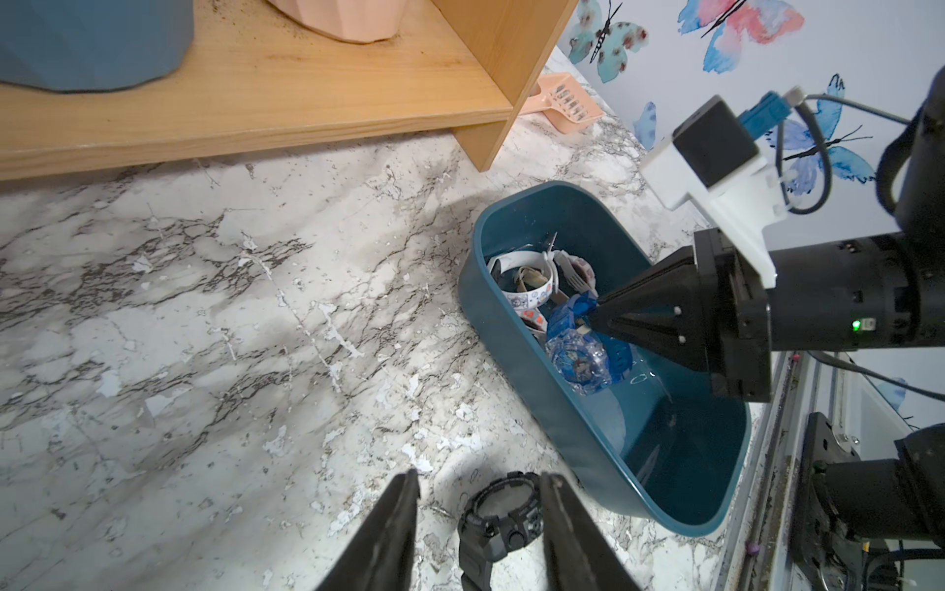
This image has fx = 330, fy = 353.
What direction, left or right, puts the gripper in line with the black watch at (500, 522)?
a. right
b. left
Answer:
a. right
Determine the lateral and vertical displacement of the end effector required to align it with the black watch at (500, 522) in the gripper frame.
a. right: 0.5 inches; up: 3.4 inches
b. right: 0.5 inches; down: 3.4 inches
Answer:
b. right: 0.5 inches; down: 3.4 inches
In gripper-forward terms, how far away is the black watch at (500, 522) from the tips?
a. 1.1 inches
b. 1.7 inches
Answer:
b. 1.7 inches
